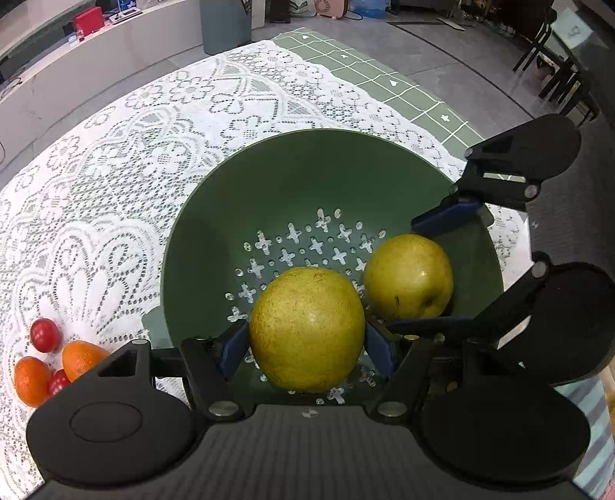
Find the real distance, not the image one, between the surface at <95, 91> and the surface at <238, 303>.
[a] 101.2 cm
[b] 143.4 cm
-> [b] 143.4 cm
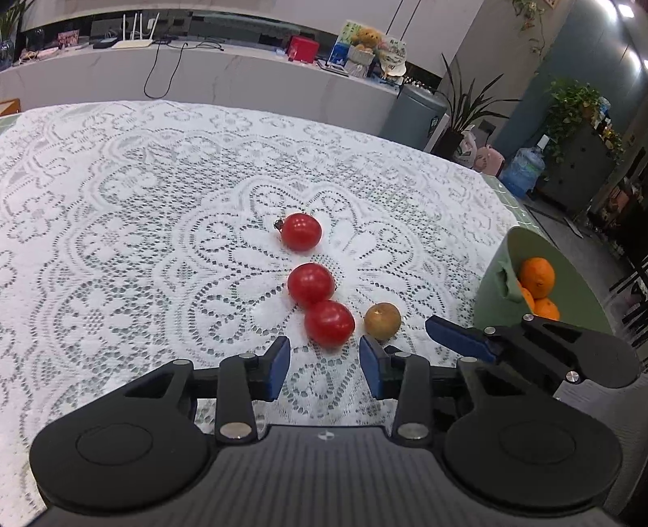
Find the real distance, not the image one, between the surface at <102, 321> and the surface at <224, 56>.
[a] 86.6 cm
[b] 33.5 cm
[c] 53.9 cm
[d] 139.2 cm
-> [d] 139.2 cm
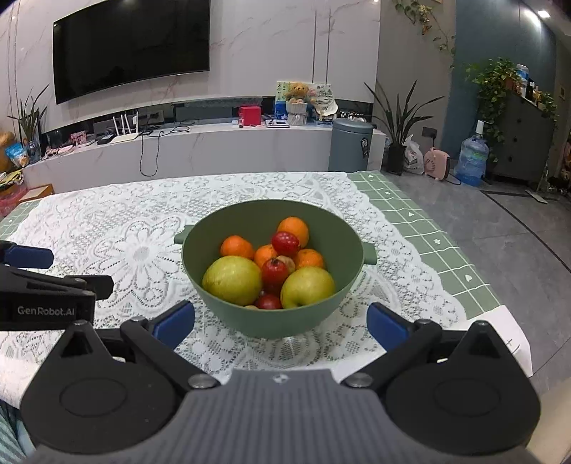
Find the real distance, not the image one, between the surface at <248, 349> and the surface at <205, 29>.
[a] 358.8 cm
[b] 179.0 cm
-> [b] 179.0 cm
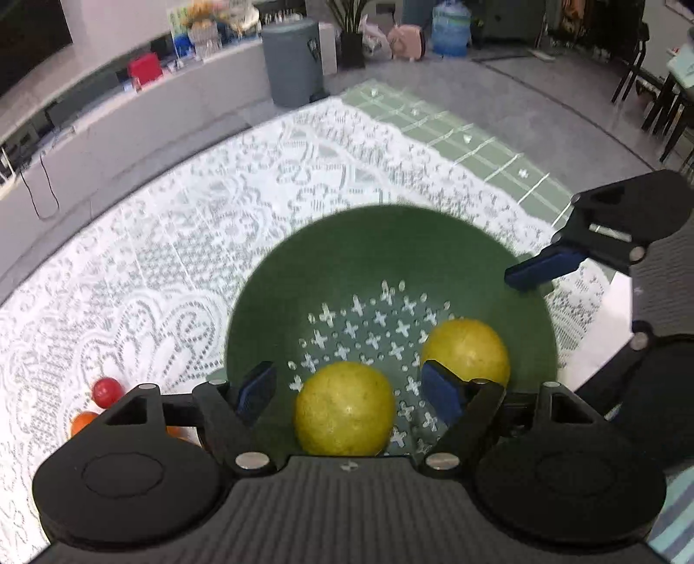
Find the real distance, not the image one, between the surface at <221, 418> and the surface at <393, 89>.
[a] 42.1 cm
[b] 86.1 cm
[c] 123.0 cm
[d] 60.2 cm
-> [d] 60.2 cm
